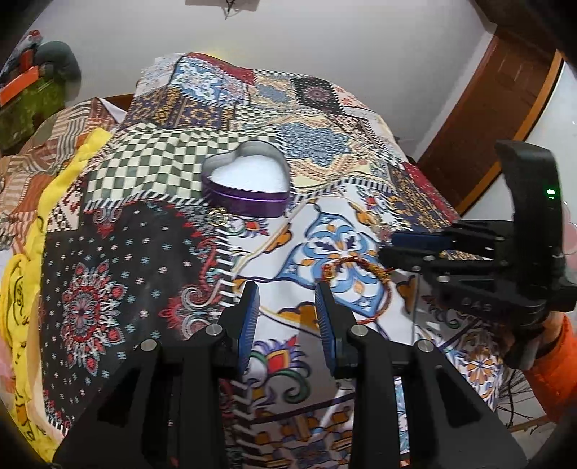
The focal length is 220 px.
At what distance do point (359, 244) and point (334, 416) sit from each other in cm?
14.2

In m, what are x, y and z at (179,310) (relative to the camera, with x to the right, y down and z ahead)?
(-0.080, 0.056, 0.139)

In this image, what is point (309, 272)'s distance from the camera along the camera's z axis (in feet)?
0.538

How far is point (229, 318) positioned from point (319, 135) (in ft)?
1.163

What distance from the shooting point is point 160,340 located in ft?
0.401

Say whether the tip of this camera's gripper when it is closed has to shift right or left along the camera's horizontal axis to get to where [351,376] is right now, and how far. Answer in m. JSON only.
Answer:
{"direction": "right", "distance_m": 0.021}

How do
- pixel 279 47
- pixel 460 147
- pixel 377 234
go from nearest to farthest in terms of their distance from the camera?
pixel 377 234 < pixel 279 47 < pixel 460 147

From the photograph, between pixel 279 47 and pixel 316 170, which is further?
pixel 279 47

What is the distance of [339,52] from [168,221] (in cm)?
152.7

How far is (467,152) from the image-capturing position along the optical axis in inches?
53.32

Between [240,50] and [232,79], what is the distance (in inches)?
31.22

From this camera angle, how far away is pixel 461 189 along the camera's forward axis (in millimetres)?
1433

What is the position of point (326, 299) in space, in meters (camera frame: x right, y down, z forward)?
(0.017, 0.031, 0.099)

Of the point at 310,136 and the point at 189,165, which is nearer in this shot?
the point at 189,165

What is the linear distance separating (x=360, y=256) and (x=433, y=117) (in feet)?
7.470

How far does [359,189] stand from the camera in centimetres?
25.1

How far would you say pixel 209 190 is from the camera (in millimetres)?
212

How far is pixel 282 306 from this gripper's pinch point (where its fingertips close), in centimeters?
2.3

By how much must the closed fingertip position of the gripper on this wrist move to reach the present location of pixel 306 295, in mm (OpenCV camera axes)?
(12, 9, 19)

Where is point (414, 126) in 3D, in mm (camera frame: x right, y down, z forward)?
(1185, -1012, 1687)

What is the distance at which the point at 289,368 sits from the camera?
0.108 metres

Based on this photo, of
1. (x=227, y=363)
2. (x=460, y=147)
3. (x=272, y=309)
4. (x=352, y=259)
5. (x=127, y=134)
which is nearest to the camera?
(x=227, y=363)

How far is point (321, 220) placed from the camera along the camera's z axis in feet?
0.690

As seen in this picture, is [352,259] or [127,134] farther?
[127,134]

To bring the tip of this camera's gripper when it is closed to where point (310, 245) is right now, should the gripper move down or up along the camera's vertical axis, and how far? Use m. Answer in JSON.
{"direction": "up", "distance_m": 0.024}

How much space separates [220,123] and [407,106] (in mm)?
1836

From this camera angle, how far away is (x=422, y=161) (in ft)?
6.167
